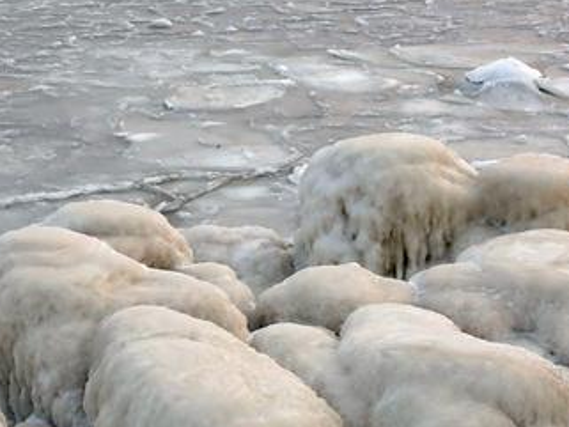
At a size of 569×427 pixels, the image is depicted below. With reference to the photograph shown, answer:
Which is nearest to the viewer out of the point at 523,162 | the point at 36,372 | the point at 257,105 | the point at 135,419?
the point at 135,419

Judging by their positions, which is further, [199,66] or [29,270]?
[199,66]

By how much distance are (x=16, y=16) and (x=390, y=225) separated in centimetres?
453

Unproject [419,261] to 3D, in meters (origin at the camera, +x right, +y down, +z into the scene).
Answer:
(0.39, 0.14, 3.56)

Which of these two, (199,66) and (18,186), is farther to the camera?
(199,66)

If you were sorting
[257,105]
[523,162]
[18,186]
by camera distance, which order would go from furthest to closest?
[257,105]
[18,186]
[523,162]

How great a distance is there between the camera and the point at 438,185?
11.6 feet

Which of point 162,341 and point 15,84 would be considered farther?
point 15,84

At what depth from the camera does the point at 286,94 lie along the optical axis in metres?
5.69

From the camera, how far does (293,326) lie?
2850 mm

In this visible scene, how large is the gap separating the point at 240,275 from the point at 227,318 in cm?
79

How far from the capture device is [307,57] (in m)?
6.37

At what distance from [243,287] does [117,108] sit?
2.52 m

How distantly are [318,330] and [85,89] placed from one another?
3.30 metres

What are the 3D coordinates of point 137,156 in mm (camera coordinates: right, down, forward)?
(-583, -226, 4892)

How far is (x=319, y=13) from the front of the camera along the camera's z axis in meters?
7.41

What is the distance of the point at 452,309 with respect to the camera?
3.00m

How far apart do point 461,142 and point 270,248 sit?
1533 millimetres

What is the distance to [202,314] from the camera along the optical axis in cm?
281

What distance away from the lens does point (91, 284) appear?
2853 millimetres

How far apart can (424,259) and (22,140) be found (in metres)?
2.19

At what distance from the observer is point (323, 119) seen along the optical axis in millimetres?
5328

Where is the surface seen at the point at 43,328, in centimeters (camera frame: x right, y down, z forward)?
(-54, 26, 279)
